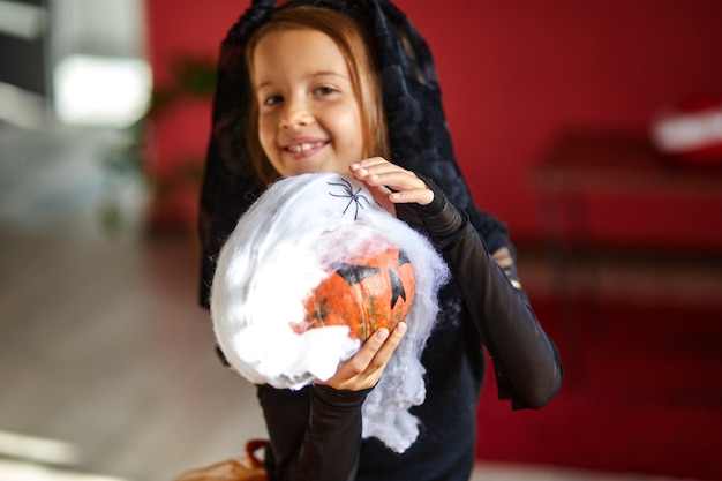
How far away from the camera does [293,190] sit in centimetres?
113

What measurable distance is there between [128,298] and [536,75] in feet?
7.32

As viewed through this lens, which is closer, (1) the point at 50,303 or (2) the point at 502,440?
(2) the point at 502,440

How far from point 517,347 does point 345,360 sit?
284 mm

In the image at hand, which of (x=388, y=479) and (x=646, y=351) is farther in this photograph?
(x=646, y=351)

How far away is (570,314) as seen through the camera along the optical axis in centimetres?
384

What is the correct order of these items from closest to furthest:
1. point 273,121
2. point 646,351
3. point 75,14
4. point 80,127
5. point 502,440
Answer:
point 273,121 < point 502,440 < point 646,351 < point 80,127 < point 75,14

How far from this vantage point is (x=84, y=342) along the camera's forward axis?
13.8 feet

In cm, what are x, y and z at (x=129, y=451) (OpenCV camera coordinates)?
(-78, 71, 335)

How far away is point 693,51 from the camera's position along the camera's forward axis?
4.62 metres

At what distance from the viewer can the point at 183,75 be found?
186 inches

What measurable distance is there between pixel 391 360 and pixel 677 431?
2.49 metres

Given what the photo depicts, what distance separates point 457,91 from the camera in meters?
4.88

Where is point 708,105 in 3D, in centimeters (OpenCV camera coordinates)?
(124, -48, 352)

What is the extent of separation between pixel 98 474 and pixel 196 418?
0.45 m

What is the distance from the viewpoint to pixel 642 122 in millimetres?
4719

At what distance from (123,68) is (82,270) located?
13.8 feet

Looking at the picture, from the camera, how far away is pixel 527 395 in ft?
4.39

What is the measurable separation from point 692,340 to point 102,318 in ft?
8.47

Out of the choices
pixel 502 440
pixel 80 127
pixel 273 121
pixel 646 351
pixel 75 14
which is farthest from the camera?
pixel 75 14

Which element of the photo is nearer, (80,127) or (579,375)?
(579,375)

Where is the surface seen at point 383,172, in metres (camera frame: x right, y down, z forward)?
(0.03, -0.08, 1.15)

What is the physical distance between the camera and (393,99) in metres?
1.37
